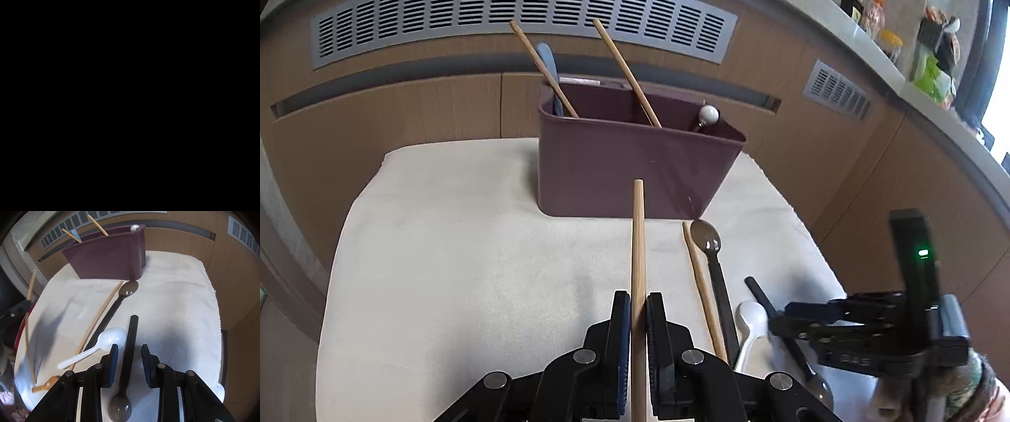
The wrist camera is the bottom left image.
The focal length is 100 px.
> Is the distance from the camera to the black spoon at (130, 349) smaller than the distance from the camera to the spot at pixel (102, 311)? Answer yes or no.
yes
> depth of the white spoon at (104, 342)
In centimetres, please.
13.2 cm
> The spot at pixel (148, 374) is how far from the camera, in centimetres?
7.3 cm
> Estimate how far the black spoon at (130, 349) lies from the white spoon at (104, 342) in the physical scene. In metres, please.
0.037 m
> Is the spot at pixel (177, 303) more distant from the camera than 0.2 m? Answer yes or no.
no
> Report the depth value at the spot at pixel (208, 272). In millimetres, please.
240 mm
